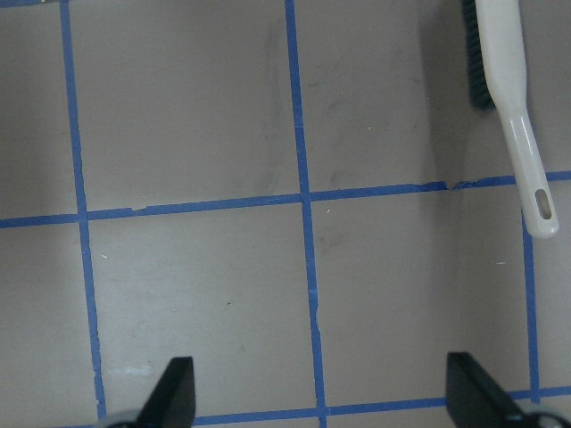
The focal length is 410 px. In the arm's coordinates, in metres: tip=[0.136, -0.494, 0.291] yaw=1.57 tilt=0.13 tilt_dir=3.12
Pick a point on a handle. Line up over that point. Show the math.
Handle: at (540, 216)
Where the gripper would land: (300, 275)
Gap right in the image ~ 0.209 m
Gap up in the image ~ 0.057 m
Image right, in the arm's axes = (cos(yaw), sin(yaw)) = (cos(1.57), sin(1.57)) = (0.001, 1.000)
Image up, in the arm's axes = (-sin(yaw), cos(yaw)) = (-1.000, 0.001)
Move = gap right * image right + gap up * image up = 0.209 * (0.001, 1.000) + 0.057 * (-1.000, 0.001) = (-0.057, 0.209) m
Goal = tip + move = (0.136, -0.494) + (-0.057, 0.209) = (0.079, -0.285) m
Length of the move = sqrt((-0.057)**2 + 0.209**2) = 0.217 m
Lined up already (within 0.02 m)? 0.217 >= 0.02, so no
